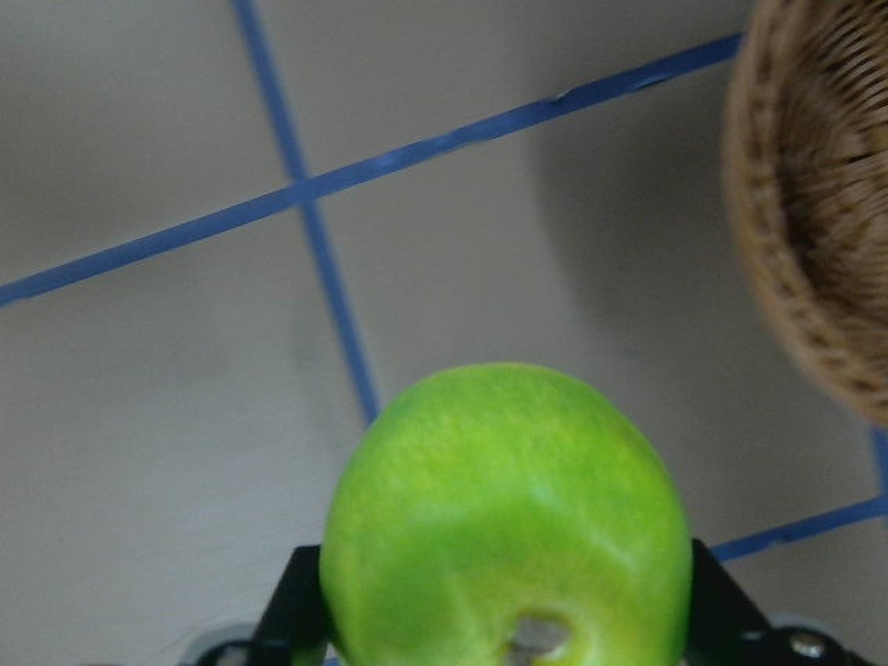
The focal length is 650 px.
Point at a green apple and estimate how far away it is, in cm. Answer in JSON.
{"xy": [507, 526], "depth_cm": 12.3}
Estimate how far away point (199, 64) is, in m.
0.297
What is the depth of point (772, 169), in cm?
25.1
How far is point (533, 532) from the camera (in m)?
0.123
